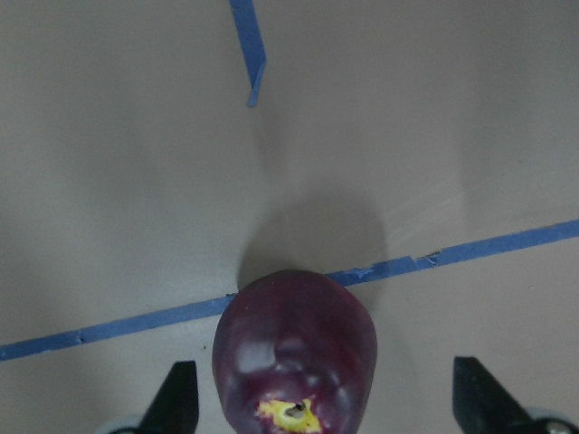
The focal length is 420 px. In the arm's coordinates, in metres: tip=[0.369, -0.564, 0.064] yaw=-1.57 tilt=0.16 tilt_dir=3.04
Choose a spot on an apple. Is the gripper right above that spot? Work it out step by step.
Apple: at (294, 353)
Going straight down, the gripper lands at: (322, 367)
Error right in the image ≈ -0.011 m
Error up in the image ≈ 0.004 m
Image right, in the arm's axes = (cos(yaw), sin(yaw)) = (cos(-1.57), sin(-1.57)) = (0.001, -1.000)
Image up, in the arm's axes = (-sin(yaw), cos(yaw)) = (1.000, 0.001)
Move = error right · image right + error up · image up = -0.011 · (0.001, -1.000) + 0.004 · (1.000, 0.001) = (0.004, 0.011) m
Goal = tip + move = (0.369, -0.564) + (0.004, 0.011) = (0.373, -0.553) m
Distance to move = √(0.004² + 0.011²) = 0.012 m
Lined up (within 0.02 m)? 0.012 < 0.02, so yes
